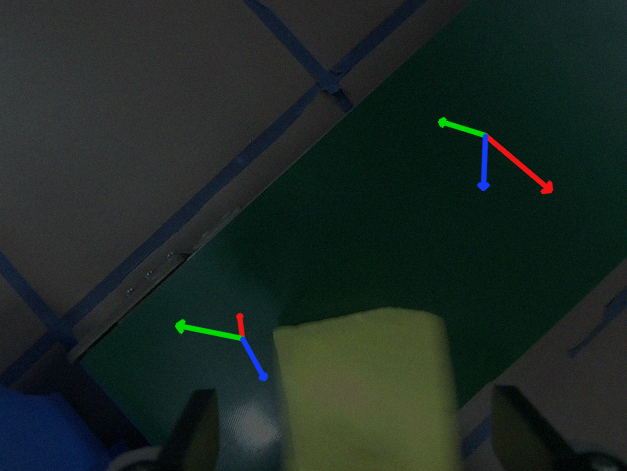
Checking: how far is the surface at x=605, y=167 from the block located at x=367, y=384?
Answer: 0.158m
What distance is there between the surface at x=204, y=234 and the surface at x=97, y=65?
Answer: 0.134m
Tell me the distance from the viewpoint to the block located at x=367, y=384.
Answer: 0.205m
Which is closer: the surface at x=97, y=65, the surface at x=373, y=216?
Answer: the surface at x=373, y=216
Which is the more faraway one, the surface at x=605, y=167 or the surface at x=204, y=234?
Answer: the surface at x=204, y=234
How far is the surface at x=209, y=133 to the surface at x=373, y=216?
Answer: 0.136m
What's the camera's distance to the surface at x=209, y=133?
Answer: 0.299m
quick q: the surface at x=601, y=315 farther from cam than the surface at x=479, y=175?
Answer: yes
